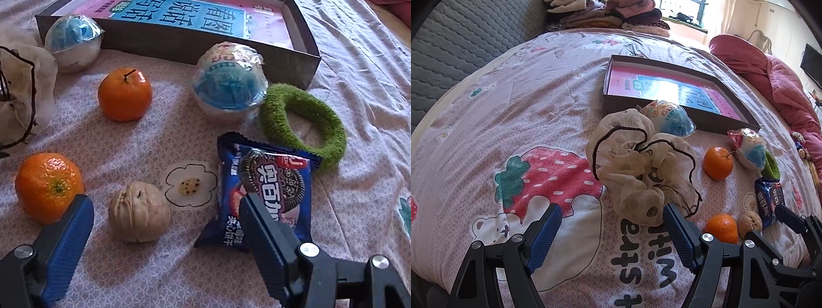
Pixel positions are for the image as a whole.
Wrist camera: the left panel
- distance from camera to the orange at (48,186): 12.4 cm.
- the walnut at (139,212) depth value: 12.2 cm.
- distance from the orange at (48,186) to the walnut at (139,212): 4.9 cm.
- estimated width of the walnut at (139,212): 3.2 cm.
